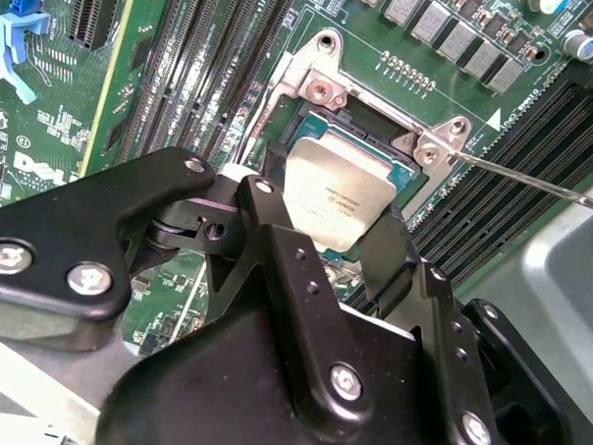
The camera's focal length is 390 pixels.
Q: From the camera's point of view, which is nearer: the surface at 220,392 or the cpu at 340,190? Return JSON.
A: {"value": "surface at 220,392"}
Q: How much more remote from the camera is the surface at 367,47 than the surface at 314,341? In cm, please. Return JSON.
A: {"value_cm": 5.8}
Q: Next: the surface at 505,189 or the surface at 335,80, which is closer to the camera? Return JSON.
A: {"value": "surface at 335,80"}
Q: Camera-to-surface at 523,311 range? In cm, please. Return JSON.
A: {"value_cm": 16.0}
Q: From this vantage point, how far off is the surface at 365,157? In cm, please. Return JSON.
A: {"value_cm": 13.9}
